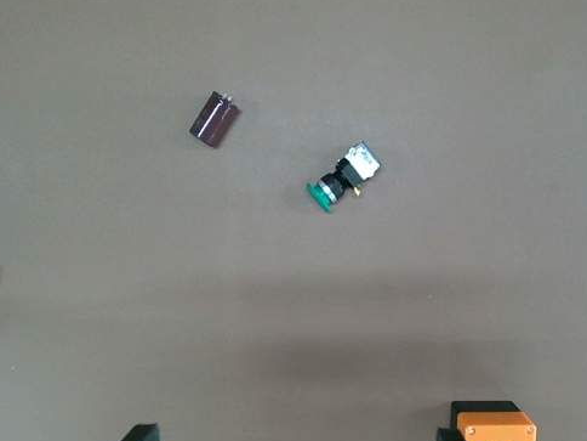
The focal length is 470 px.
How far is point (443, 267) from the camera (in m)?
0.540
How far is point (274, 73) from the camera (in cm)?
50.9
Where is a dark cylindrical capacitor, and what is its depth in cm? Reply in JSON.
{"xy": [217, 113], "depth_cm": 49.4}
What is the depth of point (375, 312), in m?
0.548
